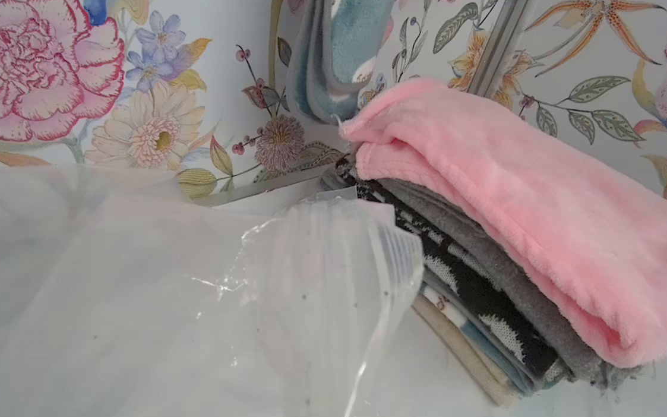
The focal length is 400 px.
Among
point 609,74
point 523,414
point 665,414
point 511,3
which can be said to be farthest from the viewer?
point 511,3

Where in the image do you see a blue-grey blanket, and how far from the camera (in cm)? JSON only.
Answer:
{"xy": [348, 17], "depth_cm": 35.1}

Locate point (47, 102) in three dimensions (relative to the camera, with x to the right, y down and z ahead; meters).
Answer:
(-0.273, -0.093, 0.385)

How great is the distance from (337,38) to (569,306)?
0.27 metres

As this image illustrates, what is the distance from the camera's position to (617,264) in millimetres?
314

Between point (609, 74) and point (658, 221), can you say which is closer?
point (658, 221)

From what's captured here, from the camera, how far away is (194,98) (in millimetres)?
482

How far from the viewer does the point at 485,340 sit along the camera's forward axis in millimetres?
381

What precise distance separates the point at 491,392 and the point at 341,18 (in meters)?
0.35

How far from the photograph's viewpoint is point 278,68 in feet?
1.78

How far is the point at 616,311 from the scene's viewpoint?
280 millimetres

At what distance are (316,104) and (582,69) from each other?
0.59 m

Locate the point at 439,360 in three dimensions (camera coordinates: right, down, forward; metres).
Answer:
(0.110, 0.149, 0.409)

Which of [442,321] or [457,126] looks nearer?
[457,126]

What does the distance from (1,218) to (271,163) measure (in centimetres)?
33.1

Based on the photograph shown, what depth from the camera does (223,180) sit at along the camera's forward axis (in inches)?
22.35

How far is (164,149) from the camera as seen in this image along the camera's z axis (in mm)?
487

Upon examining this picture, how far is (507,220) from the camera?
0.33 meters
